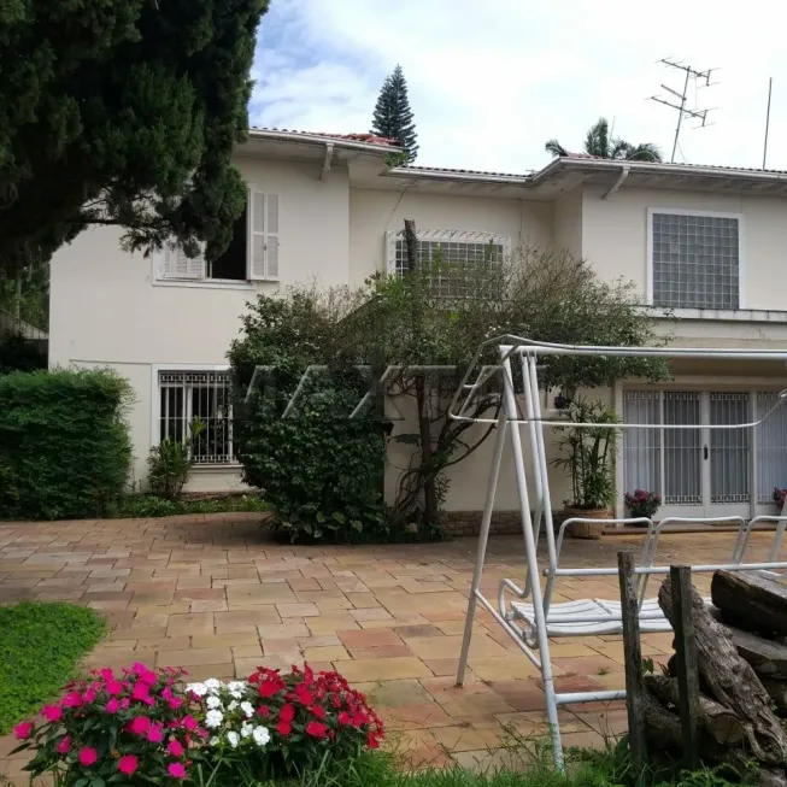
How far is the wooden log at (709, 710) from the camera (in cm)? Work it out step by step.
Edge pixels: (646, 674), (743, 742)
Actual size ≈ 45.5 cm
Size in pixels = √((743 − 646)² + (742 − 674)²) = 118 px
Focal length ≈ 760 px
Depth = focal length × actual size / size in pixels = 760 × 45.5 / 118 = 293.1 cm
